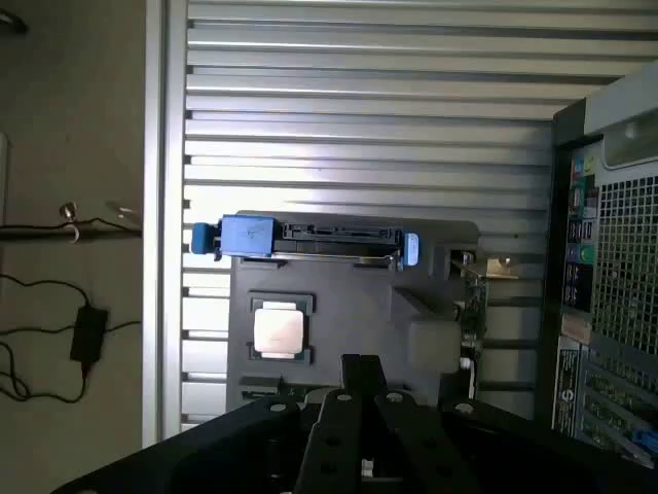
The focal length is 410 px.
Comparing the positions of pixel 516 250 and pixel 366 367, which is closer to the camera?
pixel 366 367

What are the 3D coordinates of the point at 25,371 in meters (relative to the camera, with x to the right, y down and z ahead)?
(-0.943, 0.371, 1.245)

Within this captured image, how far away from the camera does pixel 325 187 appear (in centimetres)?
36.4

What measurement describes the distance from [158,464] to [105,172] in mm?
1320

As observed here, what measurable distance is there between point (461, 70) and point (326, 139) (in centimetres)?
13.4

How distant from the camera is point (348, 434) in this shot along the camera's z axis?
89 mm

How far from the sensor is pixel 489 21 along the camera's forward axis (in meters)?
0.35

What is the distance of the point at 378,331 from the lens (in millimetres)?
361

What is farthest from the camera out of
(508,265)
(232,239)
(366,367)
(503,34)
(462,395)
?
(503,34)

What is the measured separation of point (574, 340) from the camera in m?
0.33

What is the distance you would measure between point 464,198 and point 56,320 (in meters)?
1.32

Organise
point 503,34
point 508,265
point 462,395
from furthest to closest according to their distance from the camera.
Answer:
point 503,34
point 462,395
point 508,265

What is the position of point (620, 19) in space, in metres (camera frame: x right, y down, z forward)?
(0.254, -0.202, 0.348)

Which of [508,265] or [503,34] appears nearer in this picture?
[508,265]

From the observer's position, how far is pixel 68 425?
1.25m

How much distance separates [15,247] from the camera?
1.23 metres

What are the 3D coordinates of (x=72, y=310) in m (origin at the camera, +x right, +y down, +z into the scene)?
(-0.782, 0.179, 1.226)

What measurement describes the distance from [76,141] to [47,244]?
325 mm

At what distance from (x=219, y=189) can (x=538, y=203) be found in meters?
0.29

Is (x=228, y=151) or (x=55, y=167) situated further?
(x=55, y=167)

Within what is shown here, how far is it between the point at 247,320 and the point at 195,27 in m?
0.27

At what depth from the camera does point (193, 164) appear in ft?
1.21

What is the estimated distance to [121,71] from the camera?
119.3cm
